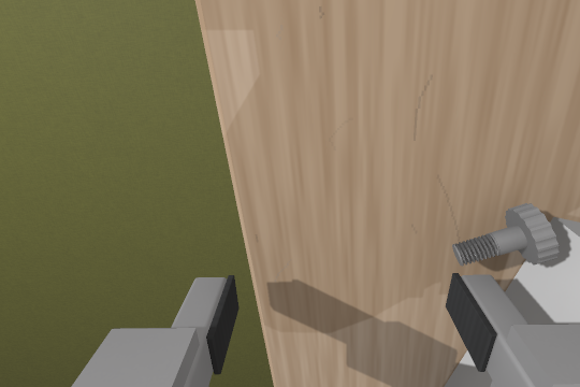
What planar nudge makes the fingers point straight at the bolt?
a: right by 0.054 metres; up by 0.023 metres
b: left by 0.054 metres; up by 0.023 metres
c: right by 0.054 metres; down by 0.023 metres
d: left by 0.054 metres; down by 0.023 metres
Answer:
a
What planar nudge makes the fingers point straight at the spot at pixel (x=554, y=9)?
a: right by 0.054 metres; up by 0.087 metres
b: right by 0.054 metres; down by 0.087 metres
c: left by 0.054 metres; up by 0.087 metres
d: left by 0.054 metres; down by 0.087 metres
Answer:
a
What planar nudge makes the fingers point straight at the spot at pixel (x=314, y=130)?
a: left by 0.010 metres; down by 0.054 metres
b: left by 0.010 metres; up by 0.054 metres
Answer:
b
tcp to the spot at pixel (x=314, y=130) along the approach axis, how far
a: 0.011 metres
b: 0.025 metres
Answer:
a
